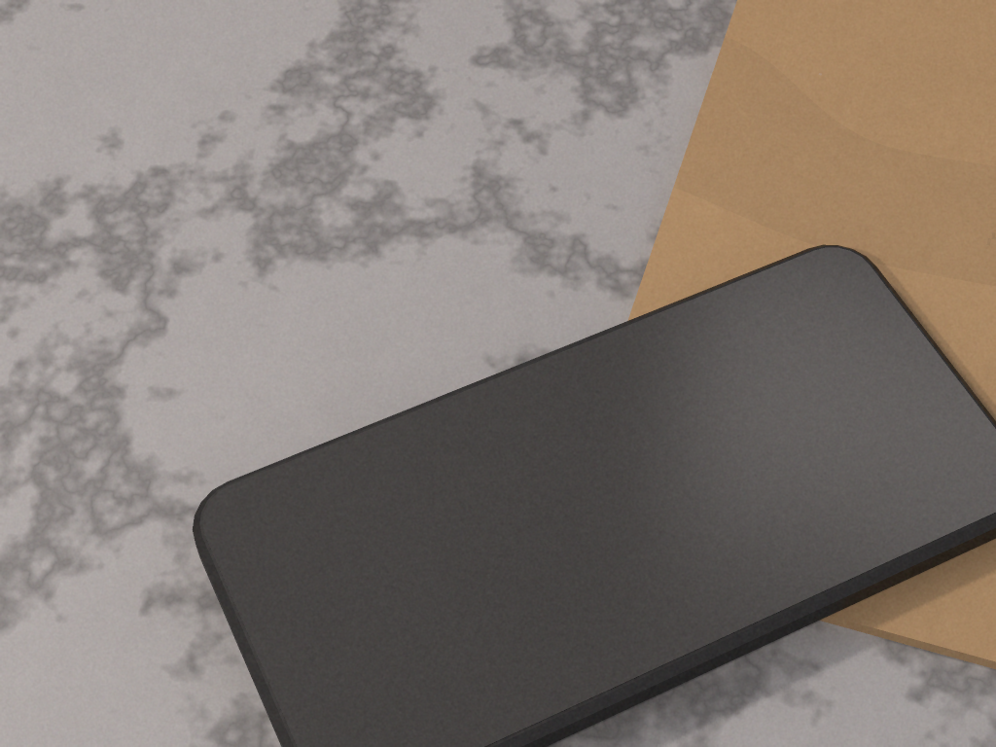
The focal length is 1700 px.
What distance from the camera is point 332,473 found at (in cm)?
30.3

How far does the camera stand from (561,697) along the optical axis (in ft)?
0.915

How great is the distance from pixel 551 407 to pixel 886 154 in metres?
0.099

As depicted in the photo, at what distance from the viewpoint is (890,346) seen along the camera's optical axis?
12.53 inches

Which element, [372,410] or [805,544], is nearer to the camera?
[805,544]

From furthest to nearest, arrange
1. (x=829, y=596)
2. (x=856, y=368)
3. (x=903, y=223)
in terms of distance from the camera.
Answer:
(x=903, y=223) > (x=856, y=368) > (x=829, y=596)

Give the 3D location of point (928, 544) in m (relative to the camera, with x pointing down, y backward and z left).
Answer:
(0.030, -0.295, -0.075)

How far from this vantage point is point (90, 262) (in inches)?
13.57

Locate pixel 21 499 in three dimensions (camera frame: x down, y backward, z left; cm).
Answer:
(2.3, -31.3, 8.8)

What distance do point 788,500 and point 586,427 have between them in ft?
0.126

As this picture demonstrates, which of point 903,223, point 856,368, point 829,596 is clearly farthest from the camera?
point 903,223

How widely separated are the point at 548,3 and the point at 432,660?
169 millimetres

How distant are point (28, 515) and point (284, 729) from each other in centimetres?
7.0

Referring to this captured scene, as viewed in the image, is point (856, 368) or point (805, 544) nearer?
point (805, 544)

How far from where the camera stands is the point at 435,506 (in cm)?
29.9

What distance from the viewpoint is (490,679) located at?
281 mm

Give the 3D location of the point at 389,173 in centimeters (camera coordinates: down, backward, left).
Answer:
(-4.2, -35.8, 2.3)

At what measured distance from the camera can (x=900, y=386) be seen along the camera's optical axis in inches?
12.33

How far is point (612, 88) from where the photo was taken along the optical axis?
1.217ft

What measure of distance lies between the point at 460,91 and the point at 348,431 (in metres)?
0.090

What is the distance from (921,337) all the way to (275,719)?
0.139 meters

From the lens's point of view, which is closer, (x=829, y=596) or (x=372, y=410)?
(x=829, y=596)

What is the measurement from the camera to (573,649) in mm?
284
